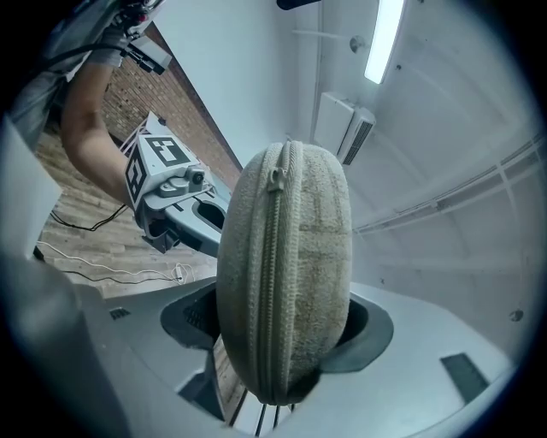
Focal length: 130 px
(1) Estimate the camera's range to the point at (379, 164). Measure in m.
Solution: 1.88 meters.
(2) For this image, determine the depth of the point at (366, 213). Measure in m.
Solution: 3.00 meters.
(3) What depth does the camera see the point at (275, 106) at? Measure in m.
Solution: 2.18 meters.
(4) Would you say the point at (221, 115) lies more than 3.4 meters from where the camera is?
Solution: No.
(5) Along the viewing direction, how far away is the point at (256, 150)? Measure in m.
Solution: 3.15 meters.
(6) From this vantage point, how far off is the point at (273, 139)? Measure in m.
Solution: 3.04 meters.
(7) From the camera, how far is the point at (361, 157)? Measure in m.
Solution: 2.16 meters.
